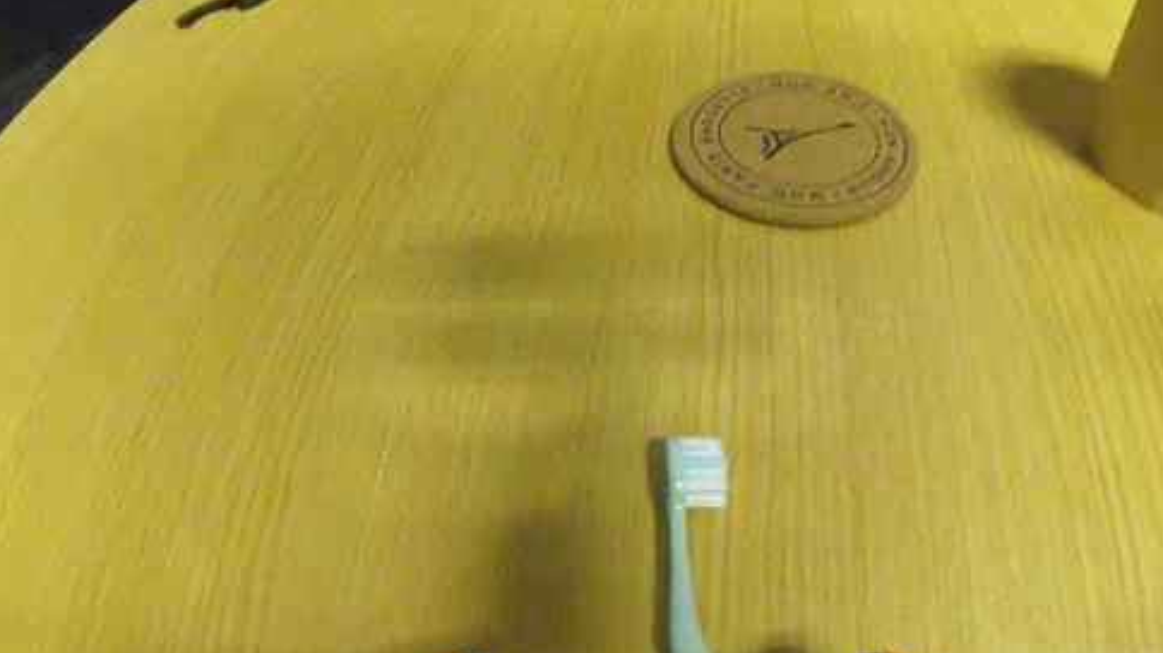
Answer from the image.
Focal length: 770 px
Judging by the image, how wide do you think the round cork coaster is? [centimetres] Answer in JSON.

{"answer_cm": 9.4}

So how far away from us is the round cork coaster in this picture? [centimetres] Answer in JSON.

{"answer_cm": 28.4}

